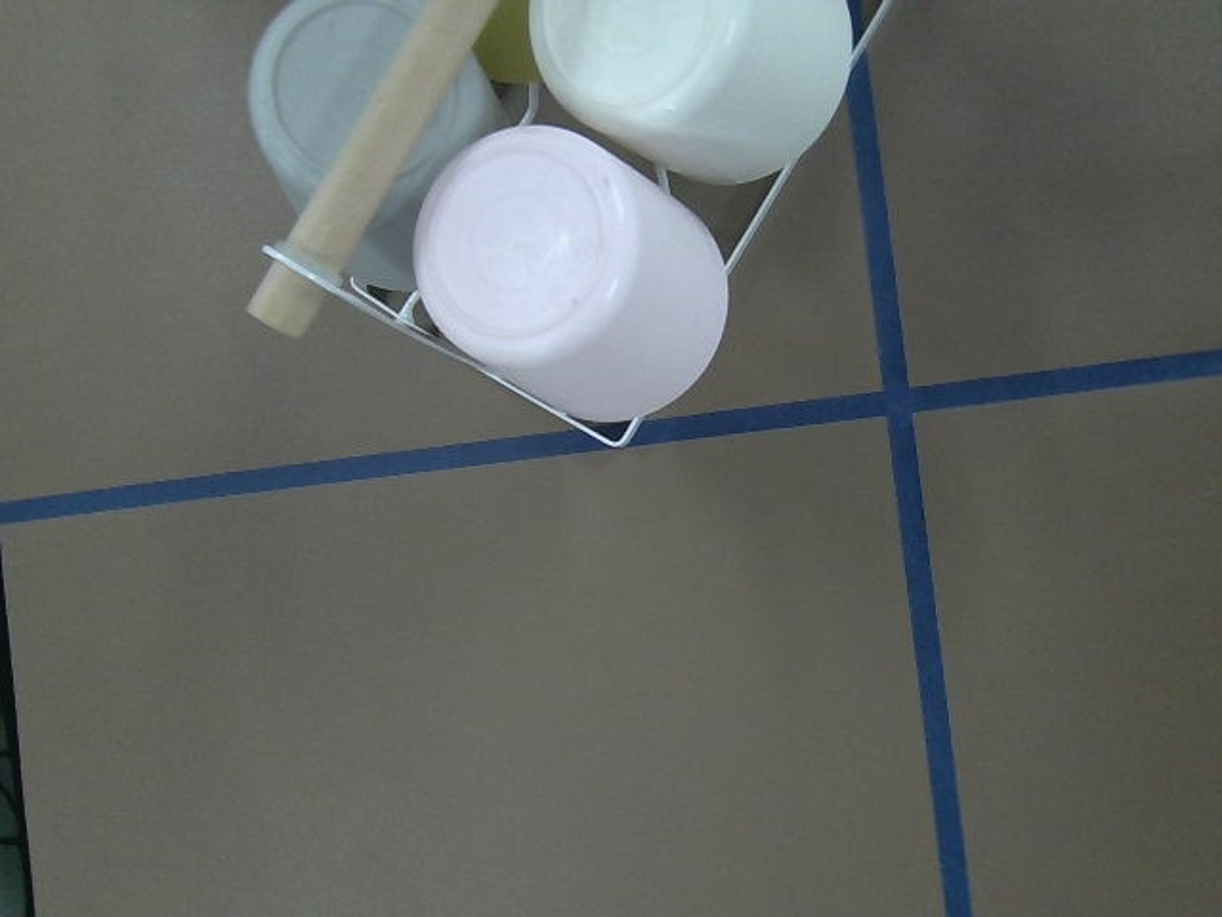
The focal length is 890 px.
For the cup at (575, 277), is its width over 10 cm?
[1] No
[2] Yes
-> 1
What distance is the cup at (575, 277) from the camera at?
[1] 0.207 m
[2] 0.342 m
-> 1
